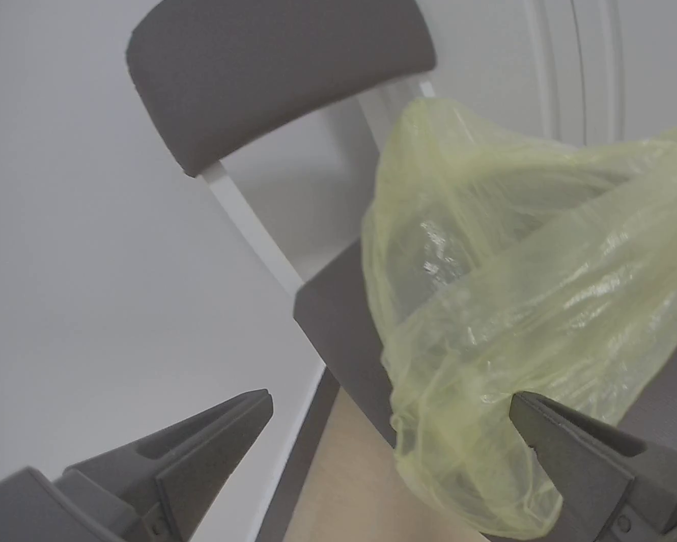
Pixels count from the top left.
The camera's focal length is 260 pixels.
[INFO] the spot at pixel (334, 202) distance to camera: 71.3 cm
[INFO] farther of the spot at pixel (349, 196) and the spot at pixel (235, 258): the spot at pixel (349, 196)
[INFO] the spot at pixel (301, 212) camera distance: 62.8 cm
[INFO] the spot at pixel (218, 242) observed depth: 46.6 cm
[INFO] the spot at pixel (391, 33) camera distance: 26.8 cm
